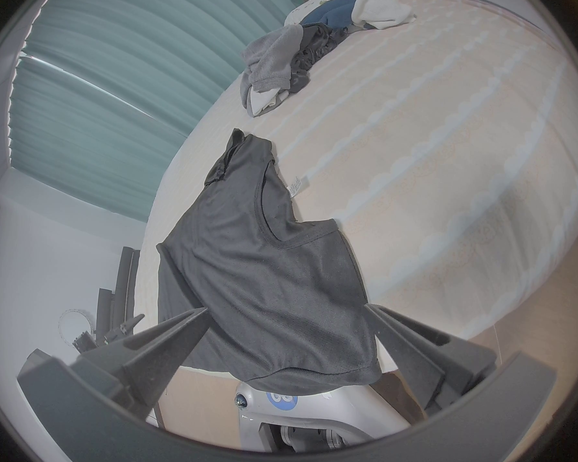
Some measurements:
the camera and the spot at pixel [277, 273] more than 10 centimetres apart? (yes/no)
yes

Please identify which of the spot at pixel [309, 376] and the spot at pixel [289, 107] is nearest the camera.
the spot at pixel [309, 376]

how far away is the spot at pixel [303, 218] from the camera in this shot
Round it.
roughly 19 centimetres

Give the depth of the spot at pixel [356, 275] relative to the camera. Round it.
roughly 14 centimetres

